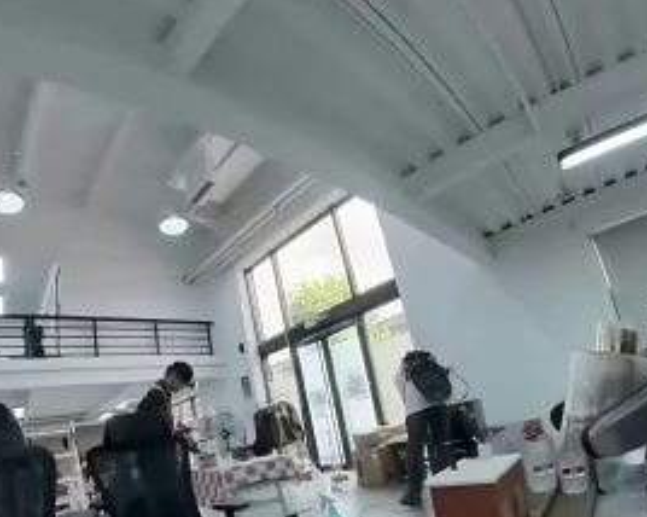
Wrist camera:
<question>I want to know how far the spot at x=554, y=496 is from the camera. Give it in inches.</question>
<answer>About 100.7 in.</answer>
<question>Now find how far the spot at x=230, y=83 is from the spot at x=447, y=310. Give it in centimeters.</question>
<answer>About 384.8 cm.</answer>
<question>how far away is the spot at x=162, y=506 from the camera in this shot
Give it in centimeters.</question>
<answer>136.5 cm.</answer>
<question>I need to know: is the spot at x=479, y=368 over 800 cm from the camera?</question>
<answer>No.</answer>
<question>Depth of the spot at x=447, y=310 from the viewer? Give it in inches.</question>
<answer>Estimated at 183.9 in.</answer>
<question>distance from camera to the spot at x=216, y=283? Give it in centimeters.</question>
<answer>About 761.0 cm from the camera.</answer>
